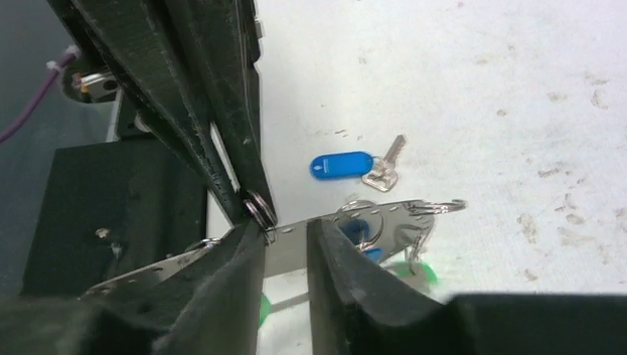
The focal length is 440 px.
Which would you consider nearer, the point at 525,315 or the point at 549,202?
the point at 525,315

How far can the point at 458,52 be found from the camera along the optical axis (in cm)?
39.8

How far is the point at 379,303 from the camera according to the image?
77mm

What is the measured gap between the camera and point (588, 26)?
1.323ft

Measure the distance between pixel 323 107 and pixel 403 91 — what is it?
70 millimetres

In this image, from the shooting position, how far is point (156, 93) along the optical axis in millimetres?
133

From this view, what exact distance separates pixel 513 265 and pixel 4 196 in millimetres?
395

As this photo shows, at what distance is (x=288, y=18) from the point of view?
440 millimetres

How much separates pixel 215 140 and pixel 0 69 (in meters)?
0.415

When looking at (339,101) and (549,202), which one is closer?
(549,202)

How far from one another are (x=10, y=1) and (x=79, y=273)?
38.1cm

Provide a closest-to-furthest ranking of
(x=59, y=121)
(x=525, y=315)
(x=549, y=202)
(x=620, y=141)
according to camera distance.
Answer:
(x=525, y=315)
(x=549, y=202)
(x=620, y=141)
(x=59, y=121)

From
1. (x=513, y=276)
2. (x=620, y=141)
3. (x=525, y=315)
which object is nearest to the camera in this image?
(x=525, y=315)

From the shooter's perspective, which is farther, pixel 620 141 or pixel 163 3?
pixel 620 141

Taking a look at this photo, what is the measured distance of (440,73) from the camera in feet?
1.266

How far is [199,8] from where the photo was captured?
130mm

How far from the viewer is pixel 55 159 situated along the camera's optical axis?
363 mm

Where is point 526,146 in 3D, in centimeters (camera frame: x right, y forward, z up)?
(16.3, 34.2, 2.4)

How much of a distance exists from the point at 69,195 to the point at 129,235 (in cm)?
6.9

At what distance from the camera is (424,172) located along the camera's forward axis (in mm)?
336

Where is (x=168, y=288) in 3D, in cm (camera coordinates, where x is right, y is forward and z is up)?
(-2.8, 8.4, -2.2)

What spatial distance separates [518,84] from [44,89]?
0.433 meters

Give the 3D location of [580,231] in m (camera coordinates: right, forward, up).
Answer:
(0.180, 0.303, -0.037)
